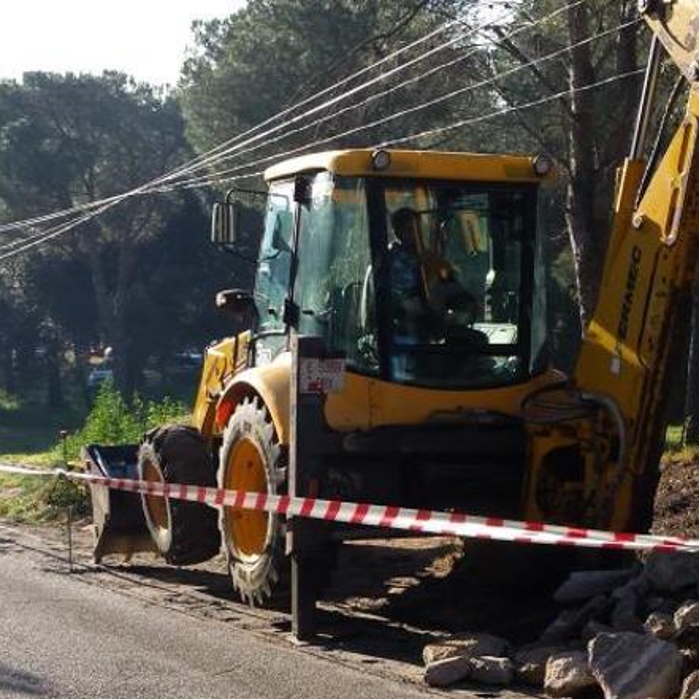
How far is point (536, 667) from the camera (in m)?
8.11
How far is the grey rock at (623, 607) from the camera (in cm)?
846.9
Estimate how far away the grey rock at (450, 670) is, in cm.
806.2
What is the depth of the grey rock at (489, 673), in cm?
804.7
